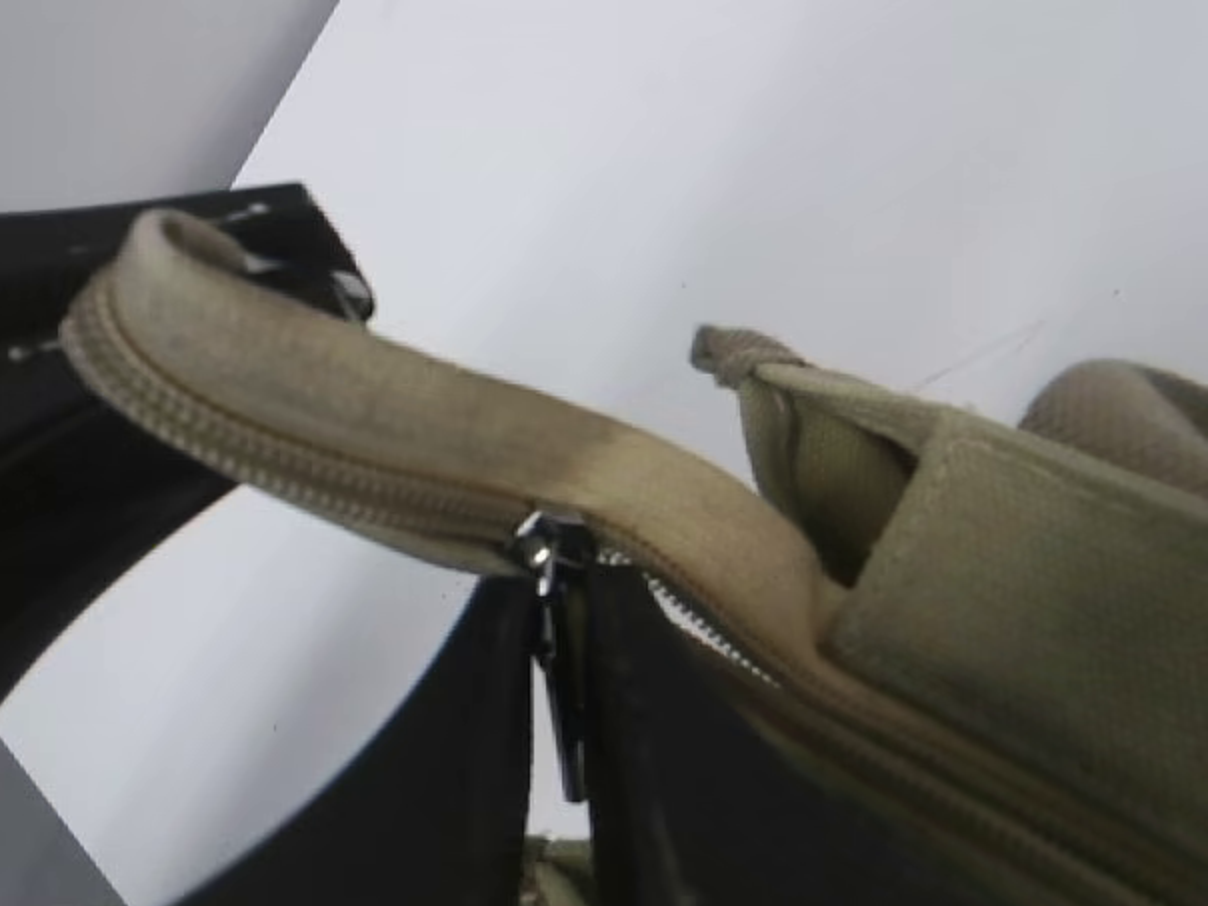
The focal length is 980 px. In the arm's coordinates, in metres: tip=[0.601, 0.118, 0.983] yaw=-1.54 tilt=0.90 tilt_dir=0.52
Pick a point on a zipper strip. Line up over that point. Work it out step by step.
Zipper strip: pixel (331, 429)
Going straight down, the gripper lands at: (916, 726)
Error right in the picture ≈ -0.009 m
Error up in the picture ≈ 0.020 m
Picture right, in the arm's axes = (cos(yaw), sin(yaw)) = (cos(-1.54), sin(-1.54)) = (0.031, -1.000)
Picture up, in the arm's axes = (-sin(yaw), cos(yaw)) = (1.000, 0.031)
Move = error right · picture right + error up · picture up = -0.009 · (0.031, -1.000) + 0.020 · (1.000, 0.031) = (0.020, 0.010) m
New position = tip + move = (0.601, 0.118) + (0.020, 0.010) = (0.621, 0.128) m
Length of the move = √(0.020² + 0.010²) = 0.022 m
Already lined up (within 0.02 m)? 0.022 ≥ 0.02, so no
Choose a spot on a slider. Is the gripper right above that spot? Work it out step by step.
Slider: pixel (539, 547)
Going straight down, the gripper lands at: (916, 726)
Error right in the picture ≈ 0.004 m
Error up in the picture ≈ 0.010 m
Picture right, in the arm's axes = (cos(yaw), sin(yaw)) = (cos(-1.54), sin(-1.54)) = (0.031, -1.000)
Picture up, in the arm's axes = (-sin(yaw), cos(yaw)) = (1.000, 0.031)
Move = error right · picture right + error up · picture up = 0.004 · (0.031, -1.000) + 0.010 · (1.000, 0.031) = (0.010, -0.004) m
New position = tip + move = (0.601, 0.118) + (0.010, -0.004) = (0.611, 0.114) m
Length of the move = √(0.010² + (-0.004)²) = 0.011 m
Lined up (within 0.02 m)? 0.011 < 0.02, so yes
